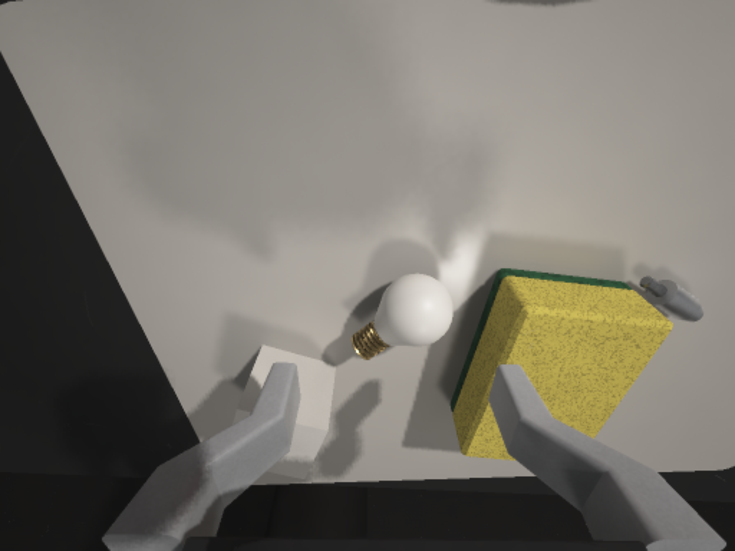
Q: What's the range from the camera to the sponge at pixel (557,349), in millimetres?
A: approximately 139 mm
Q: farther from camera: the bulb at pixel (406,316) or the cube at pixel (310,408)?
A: the cube
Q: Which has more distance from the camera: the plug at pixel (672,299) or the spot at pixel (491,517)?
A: the spot at pixel (491,517)
